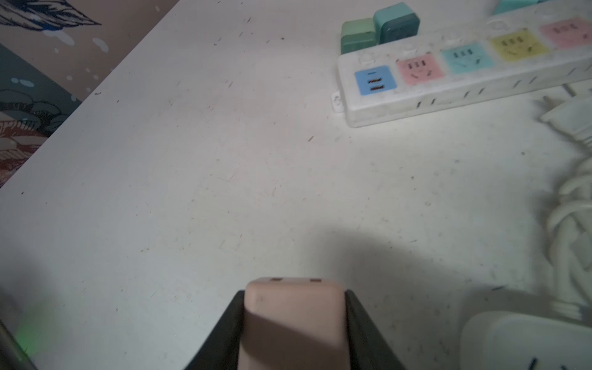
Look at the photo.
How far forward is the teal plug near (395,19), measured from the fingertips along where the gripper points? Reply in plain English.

It's 24 cm.

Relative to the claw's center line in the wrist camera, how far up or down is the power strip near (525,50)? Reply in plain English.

Shift 10 cm up to line up.

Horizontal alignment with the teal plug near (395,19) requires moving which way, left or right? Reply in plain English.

Hmm, right.

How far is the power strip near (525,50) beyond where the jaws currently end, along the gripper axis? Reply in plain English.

15 cm ahead.

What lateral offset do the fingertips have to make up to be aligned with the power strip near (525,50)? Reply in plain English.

I'd say 21 cm right.

